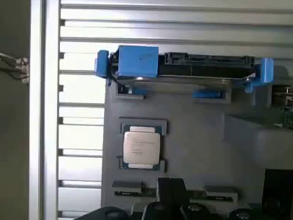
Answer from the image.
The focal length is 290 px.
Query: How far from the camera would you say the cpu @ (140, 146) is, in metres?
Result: Close to 0.329 m.
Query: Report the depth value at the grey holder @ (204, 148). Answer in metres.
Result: The camera is 0.341 m from the grey holder @ (204, 148).
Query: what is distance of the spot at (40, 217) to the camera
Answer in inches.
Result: The camera is 14.1 in from the spot at (40, 217).
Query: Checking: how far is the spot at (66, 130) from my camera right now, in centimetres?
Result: It's roughly 35.1 cm from the lens.
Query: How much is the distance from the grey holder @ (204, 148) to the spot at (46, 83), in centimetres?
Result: 21.0 cm or so.
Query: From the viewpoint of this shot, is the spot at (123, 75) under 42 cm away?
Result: yes
